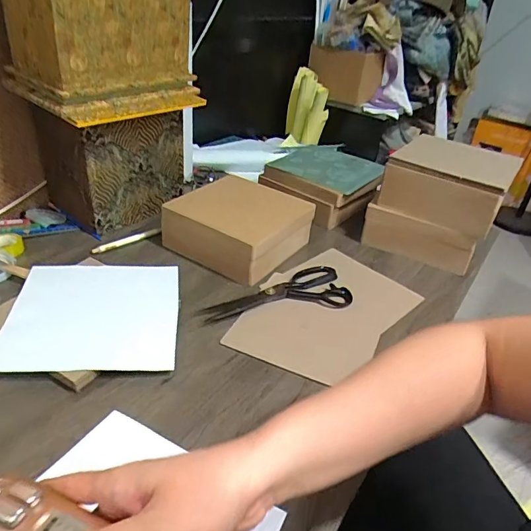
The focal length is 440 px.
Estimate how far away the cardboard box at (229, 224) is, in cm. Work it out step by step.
Edges: (163, 203), (297, 252)
Physical size ~ 24.5 cm
Size in the image = sqrt((297 - 163)**2 + (252 - 203)**2) = 143 px
Distance from the camera = focal length * physical size / size in the image = 440 * 24.5 / 143 = 75.4 cm
